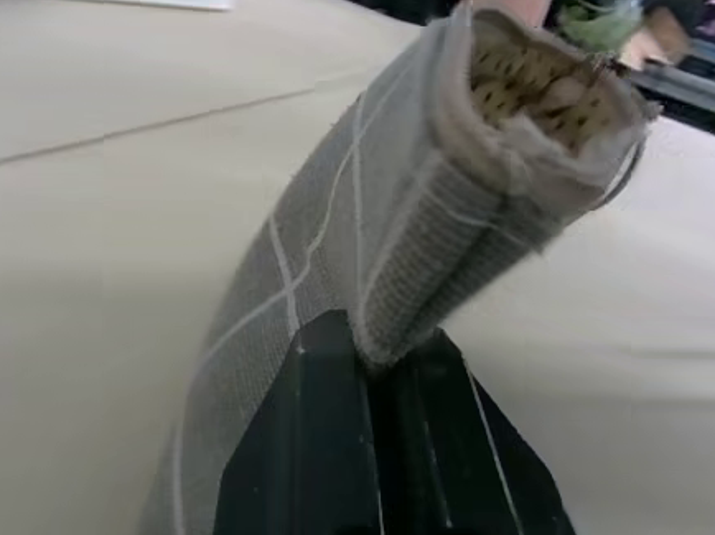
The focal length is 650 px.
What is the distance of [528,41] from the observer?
87mm

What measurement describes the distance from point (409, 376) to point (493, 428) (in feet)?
0.033

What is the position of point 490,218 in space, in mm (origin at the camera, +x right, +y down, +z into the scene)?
(13, -5, 65)

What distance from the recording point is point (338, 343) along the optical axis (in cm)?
7.1

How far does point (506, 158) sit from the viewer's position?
0.063 m

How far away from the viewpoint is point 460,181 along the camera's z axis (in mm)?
64

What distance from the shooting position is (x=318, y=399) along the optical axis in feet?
0.216

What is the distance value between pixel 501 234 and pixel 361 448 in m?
0.026

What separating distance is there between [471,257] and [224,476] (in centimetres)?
3.4

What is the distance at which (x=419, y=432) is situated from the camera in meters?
0.065

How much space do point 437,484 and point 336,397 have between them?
0.013 meters

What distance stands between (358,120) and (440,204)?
61mm

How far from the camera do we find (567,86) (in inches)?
3.35

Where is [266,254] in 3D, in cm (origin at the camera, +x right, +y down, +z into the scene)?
(-1.9, -0.3, 13.3)

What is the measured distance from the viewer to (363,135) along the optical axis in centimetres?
11.4

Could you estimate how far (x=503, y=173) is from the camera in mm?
63

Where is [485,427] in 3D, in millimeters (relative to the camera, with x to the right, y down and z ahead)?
(13, 16, 67)
